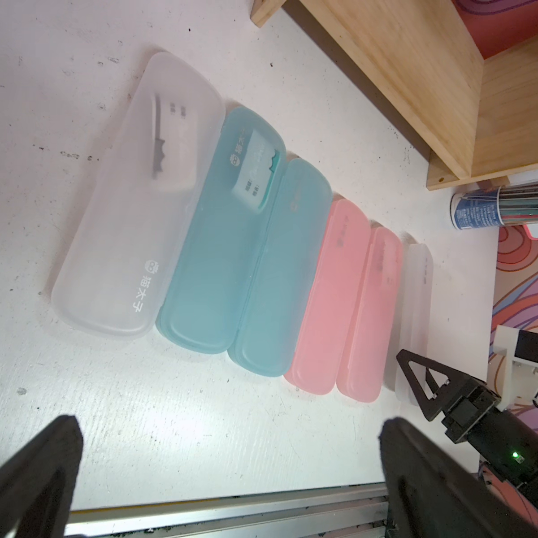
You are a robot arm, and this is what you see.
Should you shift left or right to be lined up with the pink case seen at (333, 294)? Right.
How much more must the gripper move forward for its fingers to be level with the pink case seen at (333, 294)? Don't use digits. Ten inches.
